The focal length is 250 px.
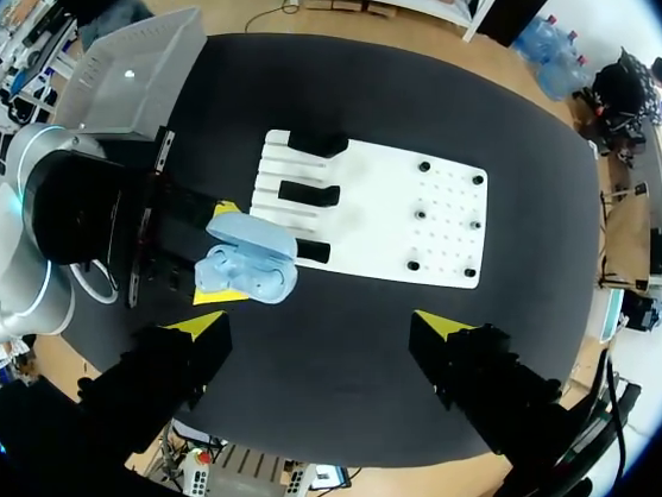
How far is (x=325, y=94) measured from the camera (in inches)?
11.43

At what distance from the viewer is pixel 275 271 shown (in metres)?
0.124

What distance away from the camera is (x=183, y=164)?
291 mm

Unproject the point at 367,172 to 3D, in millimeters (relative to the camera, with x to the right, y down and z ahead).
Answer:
(43, -88, 284)

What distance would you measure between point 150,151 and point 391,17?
1579mm

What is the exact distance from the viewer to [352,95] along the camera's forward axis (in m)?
0.290

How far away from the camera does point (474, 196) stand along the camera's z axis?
0.285 meters

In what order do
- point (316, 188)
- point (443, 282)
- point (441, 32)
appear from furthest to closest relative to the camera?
1. point (441, 32)
2. point (443, 282)
3. point (316, 188)

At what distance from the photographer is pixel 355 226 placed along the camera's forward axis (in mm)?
285

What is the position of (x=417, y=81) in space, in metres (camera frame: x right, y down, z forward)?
(0.127, -0.239, 0.289)

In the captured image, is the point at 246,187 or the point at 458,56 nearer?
the point at 246,187

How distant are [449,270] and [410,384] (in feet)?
0.535

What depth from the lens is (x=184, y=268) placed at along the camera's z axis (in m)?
0.138

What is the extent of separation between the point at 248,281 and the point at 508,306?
0.351 metres

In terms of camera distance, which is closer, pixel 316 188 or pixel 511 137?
pixel 316 188

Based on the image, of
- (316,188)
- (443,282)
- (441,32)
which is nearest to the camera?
(316,188)

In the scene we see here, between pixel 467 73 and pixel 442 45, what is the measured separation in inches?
49.75

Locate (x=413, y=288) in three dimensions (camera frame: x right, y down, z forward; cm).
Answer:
(9.9, 4.9, 29.2)

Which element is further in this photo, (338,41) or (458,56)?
(458,56)

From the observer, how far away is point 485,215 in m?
0.286

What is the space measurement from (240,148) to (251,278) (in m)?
0.237

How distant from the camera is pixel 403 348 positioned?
0.965ft

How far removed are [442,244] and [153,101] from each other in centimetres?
42.8
